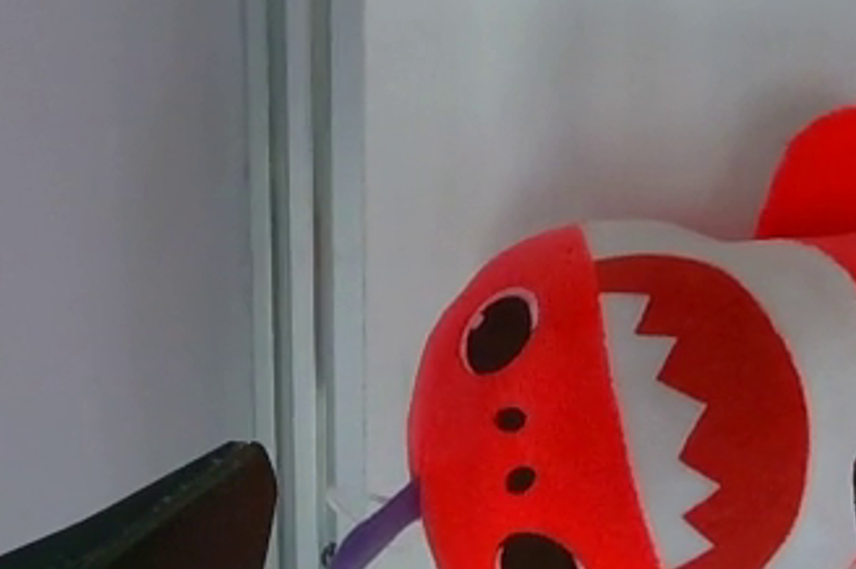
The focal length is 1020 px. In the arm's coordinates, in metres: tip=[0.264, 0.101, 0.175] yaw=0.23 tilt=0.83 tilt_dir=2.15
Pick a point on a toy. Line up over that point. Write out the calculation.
Toy: pixel (648, 400)
Spot straight below the gripper: (680, 394)
Offset right in the image ≈ -0.007 m
Offset up in the image ≈ -0.002 m
Image right, in the arm's axes = (cos(yaw), sin(yaw)) = (cos(0.23), sin(0.23)) = (0.974, 0.228)
Image up, in the arm's axes = (-sin(yaw), cos(yaw)) = (-0.228, 0.974)
Move = offset right · image right + offset up · image up = -0.007 · (0.974, 0.228) + (-0.002) · (-0.228, 0.974) = (-0.006, -0.004) m
New position = tip + move = (0.264, 0.101) + (-0.006, -0.004) = (0.258, 0.097) m
Length of the move = √((-0.006)² + (-0.004)²) = 0.007 m
Already lined up (within 0.02 m)? 0.007 < 0.02, so yes
